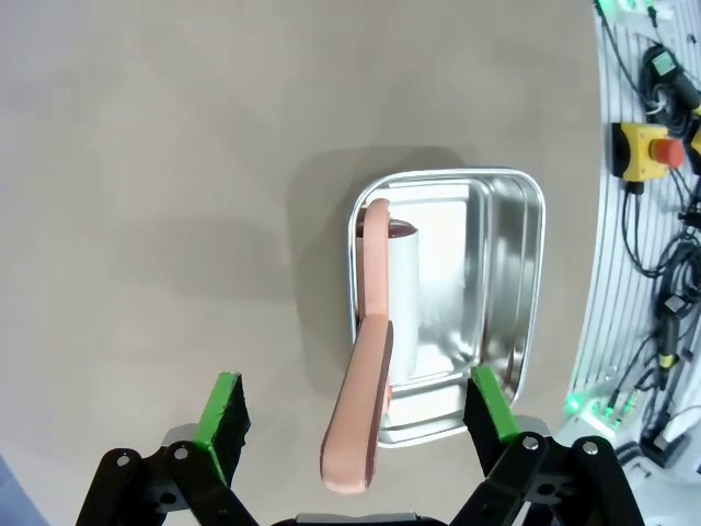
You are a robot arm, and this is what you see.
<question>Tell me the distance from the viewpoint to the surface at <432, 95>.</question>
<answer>approximately 24.8 centimeters</answer>
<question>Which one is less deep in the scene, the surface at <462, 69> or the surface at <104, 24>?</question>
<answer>the surface at <104, 24></answer>
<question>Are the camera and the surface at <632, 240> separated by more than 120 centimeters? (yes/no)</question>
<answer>no</answer>
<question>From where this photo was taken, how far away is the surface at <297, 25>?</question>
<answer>approximately 21.6 centimeters</answer>
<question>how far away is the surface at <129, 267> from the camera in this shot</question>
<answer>approximately 23.8 centimeters</answer>
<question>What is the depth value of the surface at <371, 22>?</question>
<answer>approximately 22.5 centimeters</answer>
